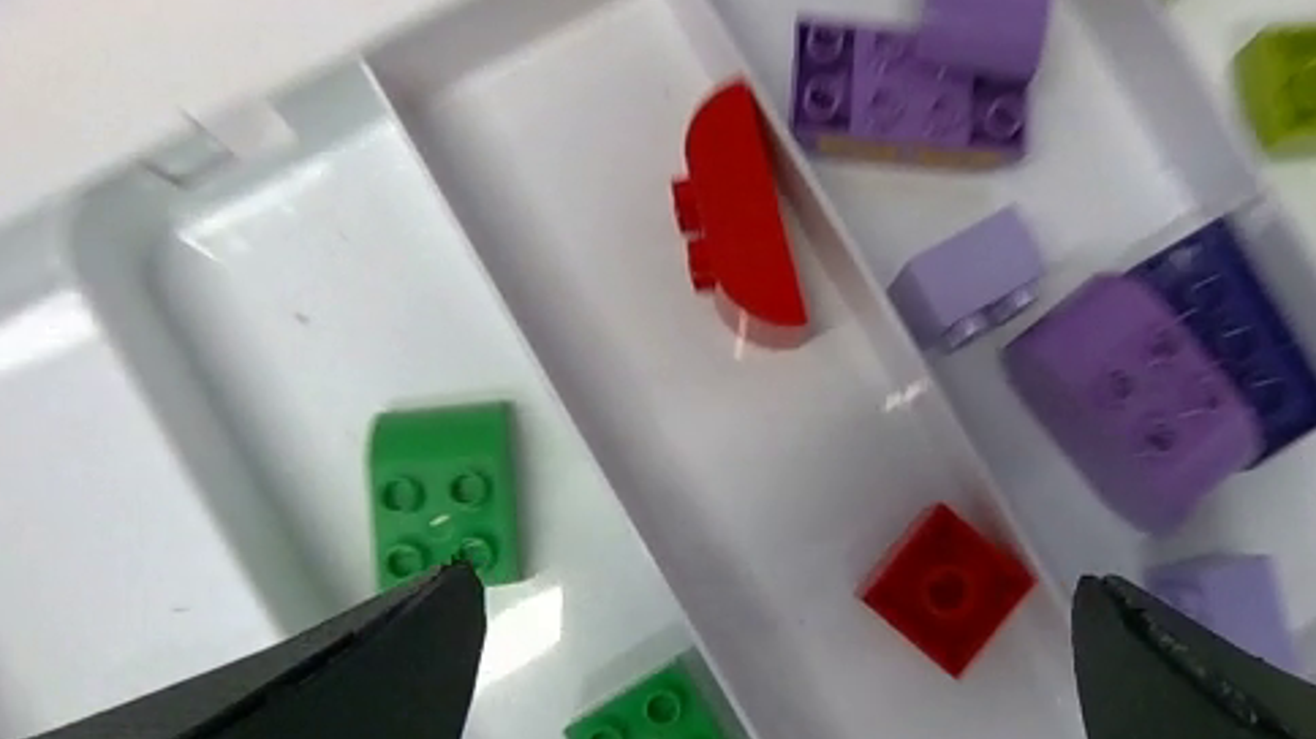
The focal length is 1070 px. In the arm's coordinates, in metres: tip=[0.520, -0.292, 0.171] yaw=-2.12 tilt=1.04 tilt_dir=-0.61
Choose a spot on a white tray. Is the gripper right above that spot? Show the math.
White tray: pixel (227, 321)
Going straight down, the gripper lands at: (748, 607)
Error right in the picture ≈ -0.138 m
Error up in the picture ≈ 0.072 m
Picture right, in the arm's axes = (cos(yaw), sin(yaw)) = (cos(-2.12), sin(-2.12)) = (-0.522, -0.853)
Picture up, in the arm's axes = (-sin(yaw), cos(yaw)) = (0.853, -0.522)
Move = error right × picture right + error up × picture up = -0.138 × (-0.522, -0.853) + 0.072 × (0.853, -0.522) = (0.133, 0.080) m
New position = tip + move = (0.520, -0.292) + (0.133, 0.080) = (0.653, -0.212) m
Length of the move = √(0.133² + 0.080²) = 0.155 m
Lined up (within 0.02 m)? 0.155 ≥ 0.02, so no
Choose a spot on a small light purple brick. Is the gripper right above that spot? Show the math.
Small light purple brick: pixel (1113, 376)
Going straight down, the gripper lands at: (748, 607)
Error right in the picture ≈ 0.085 m
Error up in the picture ≈ 0.056 m
Picture right, in the arm's axes = (cos(yaw), sin(yaw)) = (cos(-2.12), sin(-2.12)) = (-0.522, -0.853)
Picture up, in the arm's axes = (-sin(yaw), cos(yaw)) = (0.853, -0.522)
Move = error right × picture right + error up × picture up = 0.085 × (-0.522, -0.853) + 0.056 × (0.853, -0.522) = (0.003, -0.102) m
New position = tip + move = (0.520, -0.292) + (0.003, -0.102) = (0.523, -0.394) m
Length of the move = √(0.003² + (-0.102)²) = 0.102 m
Lined up (within 0.02 m)? 0.102 ≥ 0.02, so no
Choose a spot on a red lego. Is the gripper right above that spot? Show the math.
Red lego: pixel (944, 585)
Going straight down, the gripper lands at: (748, 607)
Error right in the picture ≈ 0.048 m
Error up in the picture ≈ 0.006 m
Picture right, in the arm's axes = (cos(yaw), sin(yaw)) = (cos(-2.12), sin(-2.12)) = (-0.522, -0.853)
Picture up, in the arm's axes = (-sin(yaw), cos(yaw)) = (0.853, -0.522)
Move = error right × picture right + error up × picture up = 0.048 × (-0.522, -0.853) + 0.006 × (0.853, -0.522) = (-0.020, -0.044) m
New position = tip + move = (0.520, -0.292) + (-0.020, -0.044) = (0.500, -0.336) m
Length of the move = √((-0.020)² + (-0.044)²) = 0.048 m
Lined up (within 0.02 m)? 0.048 ≥ 0.02, so no
